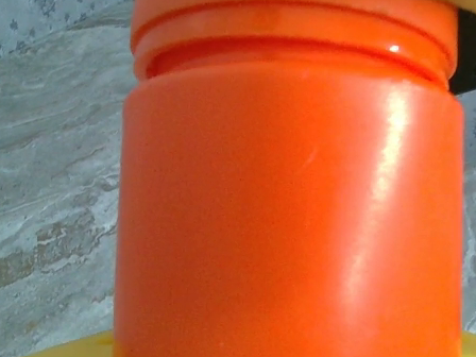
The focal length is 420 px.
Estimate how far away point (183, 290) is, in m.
0.050
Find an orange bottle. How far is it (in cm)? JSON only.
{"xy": [289, 276], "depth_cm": 4.7}
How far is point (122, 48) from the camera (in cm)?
56.3
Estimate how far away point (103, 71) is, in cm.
51.9
